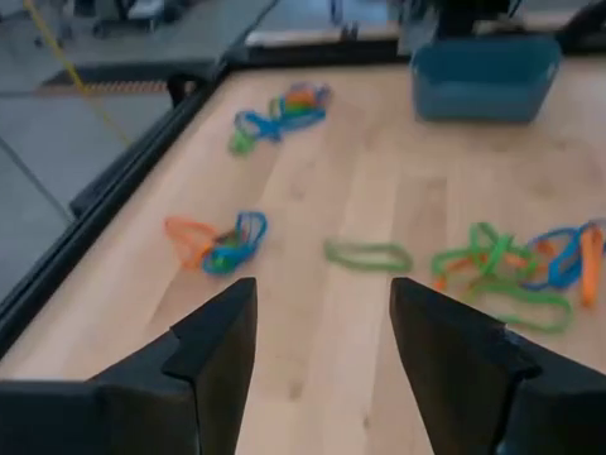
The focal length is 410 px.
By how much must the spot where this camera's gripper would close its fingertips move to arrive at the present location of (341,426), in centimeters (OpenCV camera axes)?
(1.8, 10.5, 14.7)

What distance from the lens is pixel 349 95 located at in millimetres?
578

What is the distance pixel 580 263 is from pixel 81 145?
2708 mm

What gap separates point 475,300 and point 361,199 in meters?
0.150

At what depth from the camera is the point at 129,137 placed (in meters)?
2.369

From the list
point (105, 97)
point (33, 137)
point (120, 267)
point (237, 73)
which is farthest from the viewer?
point (105, 97)

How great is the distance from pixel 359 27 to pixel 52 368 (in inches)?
27.38

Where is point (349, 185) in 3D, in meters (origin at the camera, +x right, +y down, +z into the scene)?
(0.048, -0.044, 0.432)

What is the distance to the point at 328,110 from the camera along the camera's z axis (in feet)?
1.823

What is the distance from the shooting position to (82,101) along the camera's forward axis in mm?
2932

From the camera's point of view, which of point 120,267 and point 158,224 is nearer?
point 120,267

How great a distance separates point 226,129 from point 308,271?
0.941ft

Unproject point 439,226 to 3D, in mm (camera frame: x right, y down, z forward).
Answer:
(122, 0, 372)

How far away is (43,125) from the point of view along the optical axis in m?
2.753

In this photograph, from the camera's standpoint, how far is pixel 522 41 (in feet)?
1.592

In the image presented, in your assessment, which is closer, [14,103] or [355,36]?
[355,36]

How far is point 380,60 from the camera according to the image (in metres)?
0.636

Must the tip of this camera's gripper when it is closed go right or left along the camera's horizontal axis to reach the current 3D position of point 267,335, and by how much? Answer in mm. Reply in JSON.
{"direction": "left", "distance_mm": 34}

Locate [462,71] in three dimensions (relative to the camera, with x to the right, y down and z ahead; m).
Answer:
(0.203, -0.198, 0.527)

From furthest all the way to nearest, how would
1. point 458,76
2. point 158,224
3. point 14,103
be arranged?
point 14,103
point 458,76
point 158,224

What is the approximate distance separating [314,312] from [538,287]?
0.553ft

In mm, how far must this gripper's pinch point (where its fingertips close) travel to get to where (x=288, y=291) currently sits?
234

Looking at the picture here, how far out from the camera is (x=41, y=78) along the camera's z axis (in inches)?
134.02

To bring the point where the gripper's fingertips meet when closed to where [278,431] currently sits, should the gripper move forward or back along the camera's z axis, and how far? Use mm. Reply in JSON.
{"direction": "forward", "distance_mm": 149}

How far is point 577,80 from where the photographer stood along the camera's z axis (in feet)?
1.720

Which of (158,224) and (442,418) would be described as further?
(158,224)

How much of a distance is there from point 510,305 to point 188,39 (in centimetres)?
378.5
